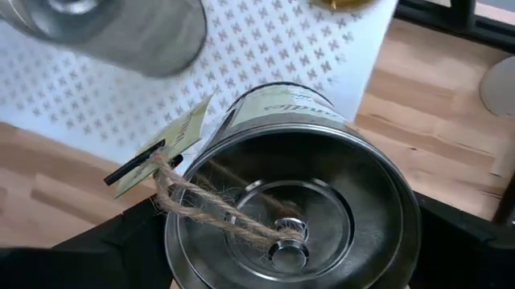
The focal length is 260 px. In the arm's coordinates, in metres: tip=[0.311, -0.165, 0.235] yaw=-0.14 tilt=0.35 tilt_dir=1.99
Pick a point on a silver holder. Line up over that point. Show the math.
Silver holder: pixel (294, 209)
Where the gripper would land: (288, 189)
Offset right in the image: about 0.005 m
Offset up in the image: about 0.002 m
Image right, in the arm's axes = (cos(yaw), sin(yaw)) = (cos(-0.14), sin(-0.14)) = (0.990, -0.140)
Image up, in the arm's axes = (-sin(yaw), cos(yaw)) = (0.140, 0.990)
Move = offset right * image right + offset up * image up = 0.005 * (0.990, -0.140) + 0.002 * (0.140, 0.990) = (0.005, 0.001) m
New position = tip + move = (0.311, -0.165) + (0.005, 0.001) = (0.316, -0.164) m
Length of the move = sqrt(0.005^2 + 0.001^2) = 0.005 m
Lined up before the move (within 0.02 m)? 0.005 < 0.02, so yes
